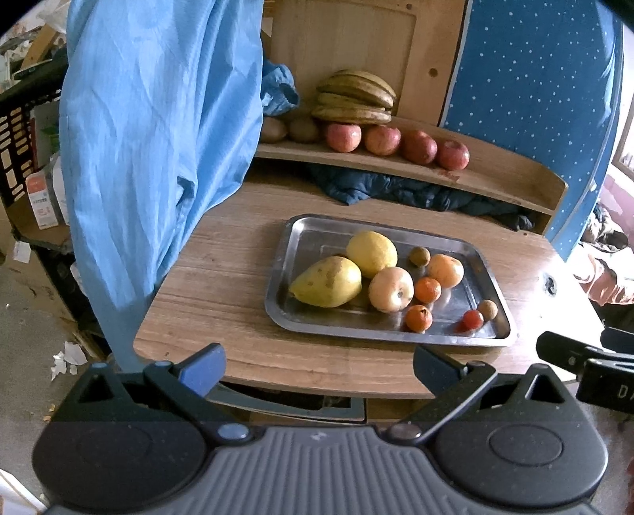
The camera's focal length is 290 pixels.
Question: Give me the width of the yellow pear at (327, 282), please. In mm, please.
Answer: 69 mm

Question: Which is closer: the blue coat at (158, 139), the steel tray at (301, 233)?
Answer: The blue coat

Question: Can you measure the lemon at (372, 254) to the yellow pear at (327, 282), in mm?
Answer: 72 mm

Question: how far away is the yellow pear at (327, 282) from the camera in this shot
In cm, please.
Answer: 29 cm

